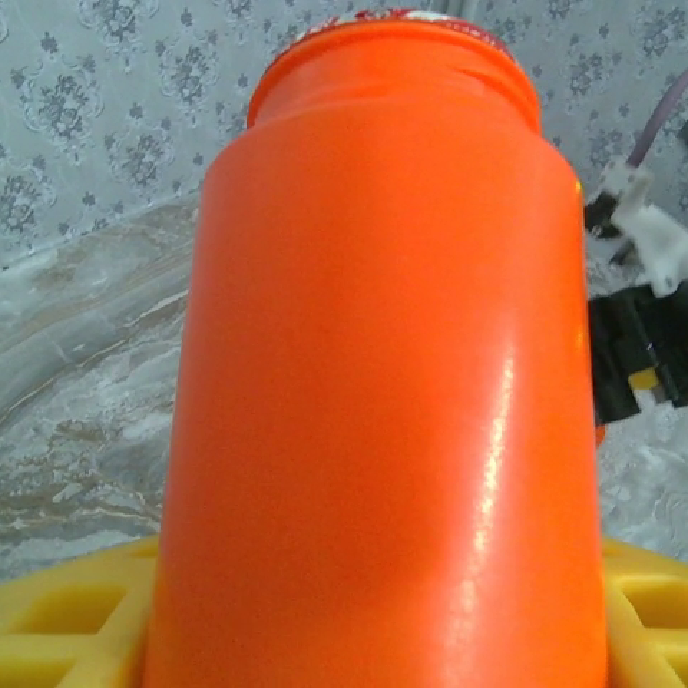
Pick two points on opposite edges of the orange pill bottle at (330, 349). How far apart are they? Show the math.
Actual span ≈ 4.7 cm
Opposite edges: (182, 349), (588, 349)
Span in the image = 588 - 182 = 406 px
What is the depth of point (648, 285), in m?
0.288
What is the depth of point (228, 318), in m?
0.060
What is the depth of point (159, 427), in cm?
36.7
